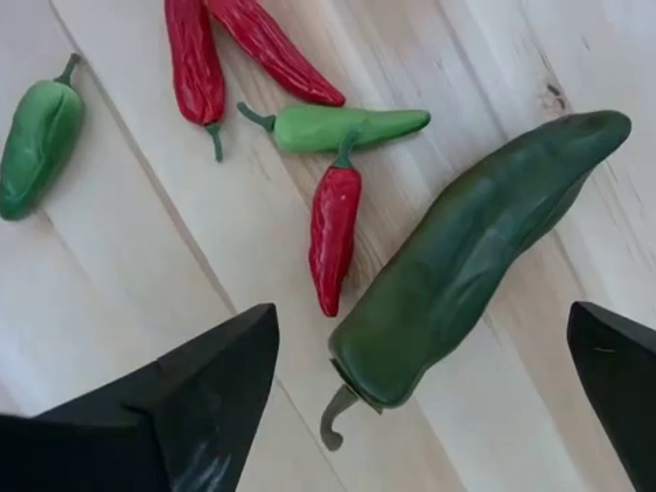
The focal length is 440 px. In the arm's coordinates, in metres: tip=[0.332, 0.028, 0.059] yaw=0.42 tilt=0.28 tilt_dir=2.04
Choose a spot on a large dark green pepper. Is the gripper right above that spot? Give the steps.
Large dark green pepper: at (466, 257)
Where the gripper would land: (420, 298)
Error right in the image ≈ 0.015 m
Error up in the image ≈ 0.013 m
Image right, in the arm's axes = (cos(yaw), sin(yaw)) = (cos(0.42), sin(0.42)) = (0.913, 0.408)
Image up, in the arm's axes = (-sin(yaw), cos(yaw)) = (-0.408, 0.913)
Move = error right × image right + error up × image up = 0.015 × (0.913, 0.408) + 0.013 × (-0.408, 0.913) = (0.008, 0.018) m
Goal = tip + move = (0.332, 0.028) + (0.008, 0.018) = (0.340, 0.046) m
Distance to move = √(0.008² + 0.018²) = 0.01970 m
Lined up (within 0.02 m)? 0.01970 < 0.02, so yes
